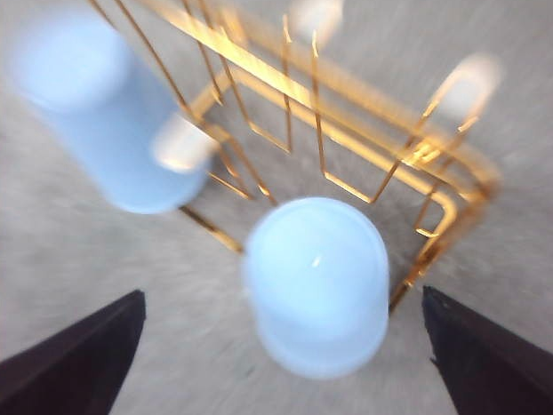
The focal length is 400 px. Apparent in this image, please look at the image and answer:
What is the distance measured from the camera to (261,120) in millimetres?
346

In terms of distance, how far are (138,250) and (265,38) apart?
0.220 m

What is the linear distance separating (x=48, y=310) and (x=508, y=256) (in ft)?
1.135

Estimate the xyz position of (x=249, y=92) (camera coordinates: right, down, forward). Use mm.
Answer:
(-24, -102, 357)

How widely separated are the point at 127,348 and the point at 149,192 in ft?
0.589

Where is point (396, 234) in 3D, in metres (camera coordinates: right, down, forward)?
(0.090, 0.020, 0.300)

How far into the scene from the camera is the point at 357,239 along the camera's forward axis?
0.167m

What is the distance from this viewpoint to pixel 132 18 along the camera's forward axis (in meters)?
0.396

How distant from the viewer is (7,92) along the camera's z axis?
0.393 meters

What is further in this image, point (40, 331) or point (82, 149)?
point (40, 331)

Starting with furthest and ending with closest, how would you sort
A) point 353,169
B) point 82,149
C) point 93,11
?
1. point 93,11
2. point 353,169
3. point 82,149

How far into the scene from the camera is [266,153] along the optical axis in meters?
0.336

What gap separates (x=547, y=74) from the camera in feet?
1.069

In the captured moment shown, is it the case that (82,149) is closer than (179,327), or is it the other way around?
(82,149)

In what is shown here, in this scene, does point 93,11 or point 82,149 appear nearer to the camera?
point 82,149

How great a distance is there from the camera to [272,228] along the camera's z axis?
6.90 inches

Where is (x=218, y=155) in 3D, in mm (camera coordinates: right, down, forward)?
(-49, -44, 340)

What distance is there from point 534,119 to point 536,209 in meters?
0.076

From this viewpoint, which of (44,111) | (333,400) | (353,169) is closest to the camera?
(44,111)

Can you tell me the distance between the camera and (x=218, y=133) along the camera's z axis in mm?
347

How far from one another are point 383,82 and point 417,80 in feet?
0.092

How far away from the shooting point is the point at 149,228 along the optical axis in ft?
1.075

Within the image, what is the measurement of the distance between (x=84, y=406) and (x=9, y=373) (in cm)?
1.6
